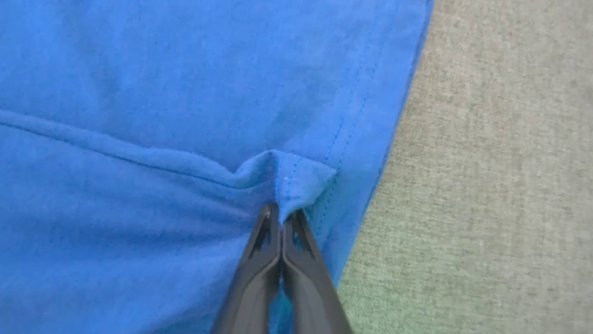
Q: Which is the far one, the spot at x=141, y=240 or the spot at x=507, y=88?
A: The spot at x=507, y=88, by depth.
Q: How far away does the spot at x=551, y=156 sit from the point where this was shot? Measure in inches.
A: I'd estimate 5.0 inches.
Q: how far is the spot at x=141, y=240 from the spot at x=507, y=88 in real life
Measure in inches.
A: Roughly 6.0 inches.
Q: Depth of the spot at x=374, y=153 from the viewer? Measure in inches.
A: It's about 4.1 inches away.
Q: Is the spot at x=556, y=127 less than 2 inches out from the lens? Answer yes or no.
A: No
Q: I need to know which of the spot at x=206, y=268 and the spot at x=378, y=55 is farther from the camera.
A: The spot at x=378, y=55 sits farther back.
